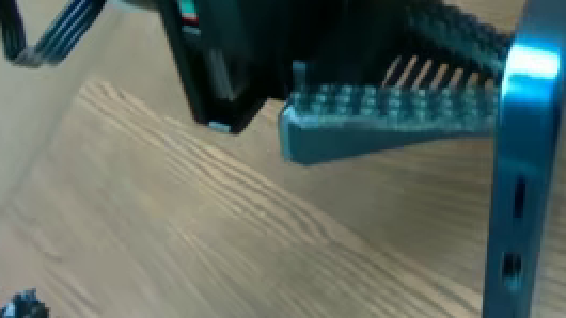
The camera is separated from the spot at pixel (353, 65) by 189 millimetres.
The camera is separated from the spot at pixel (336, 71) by 189 millimetres.
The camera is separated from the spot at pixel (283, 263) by 477 millimetres.
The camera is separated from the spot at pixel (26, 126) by 865 millimetres.
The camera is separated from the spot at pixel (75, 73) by 874 millimetres.
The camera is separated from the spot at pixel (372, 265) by 417 millimetres.
